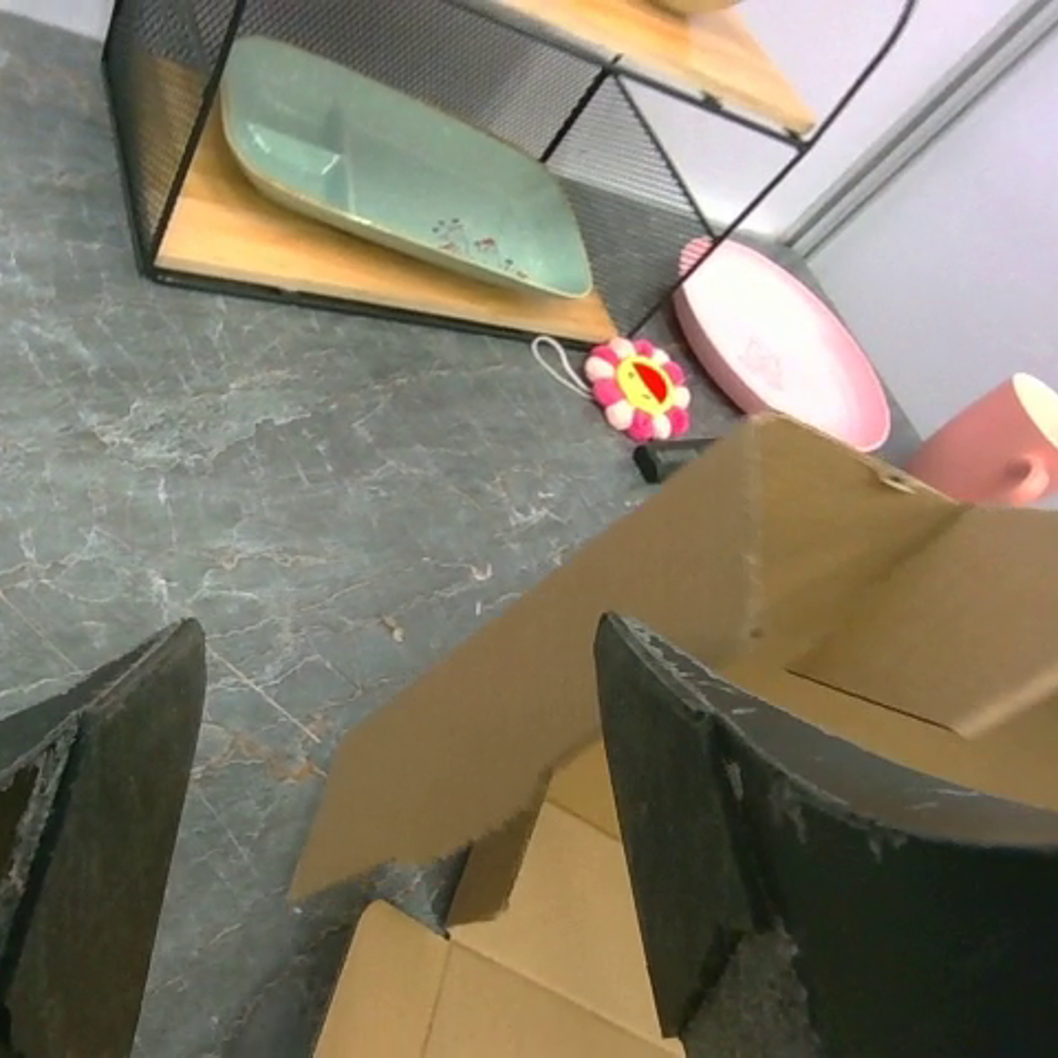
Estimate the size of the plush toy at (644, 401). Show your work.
Physical span ≈ 6.6 cm
Endpoints: (620, 338), (658, 437)
Span in pixels = √((658 − 620)² + (437 − 338)²) = 106 px
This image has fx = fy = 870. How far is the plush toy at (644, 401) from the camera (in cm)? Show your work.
Distance = focal length × physical span / span in pixels = 870 × 6.6 / 106 = 54.2 cm
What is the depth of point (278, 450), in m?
0.368
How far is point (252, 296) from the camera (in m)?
0.407
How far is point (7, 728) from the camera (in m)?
0.097
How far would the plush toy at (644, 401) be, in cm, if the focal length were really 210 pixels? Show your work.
Distance = focal length × physical span / span in pixels = 210 × 6.6 / 106 = 13.1 cm
